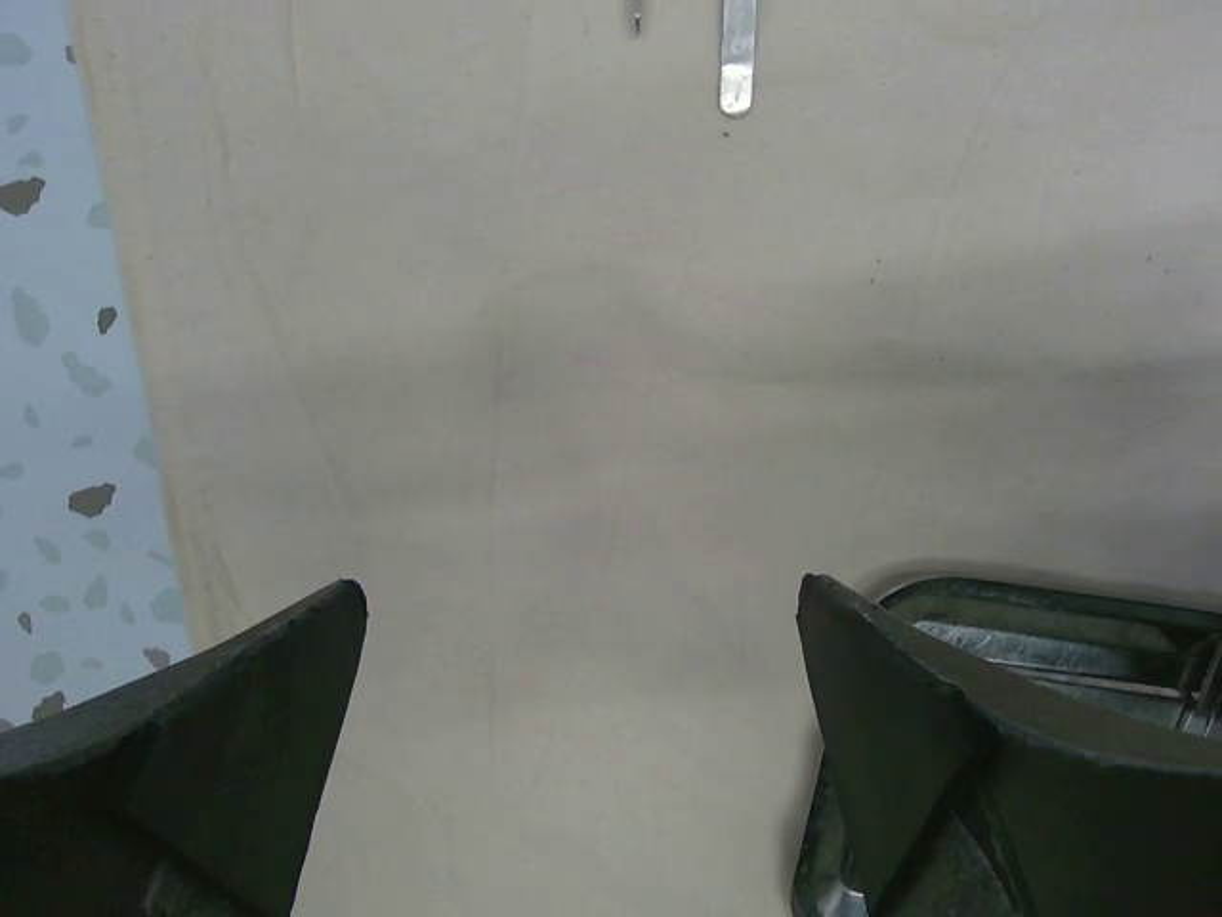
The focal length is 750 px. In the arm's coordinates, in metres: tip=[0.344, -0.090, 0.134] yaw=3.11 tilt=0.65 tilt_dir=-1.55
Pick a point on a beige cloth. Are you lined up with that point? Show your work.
Beige cloth: pixel (541, 348)
Spot straight below the gripper: (609, 467)
Offset right in the picture ≈ -0.023 m
Offset up in the picture ≈ 0.042 m
Picture right, in the arm's axes = (cos(yaw), sin(yaw)) = (cos(3.11), sin(3.11)) = (-1.000, 0.032)
Picture up, in the arm's axes = (-sin(yaw), cos(yaw)) = (-0.032, -1.000)
Move = offset right · picture right + offset up · picture up = -0.023 · (-1.000, 0.032) + 0.042 · (-0.032, -1.000) = (0.022, -0.043) m
Goal = tip + move = (0.344, -0.090) + (0.022, -0.043) = (0.366, -0.133) m
Length of the move = √(0.022² + (-0.043)²) = 0.048 m
Lined up (within 0.02 m)? 0.048 ≥ 0.02, so no
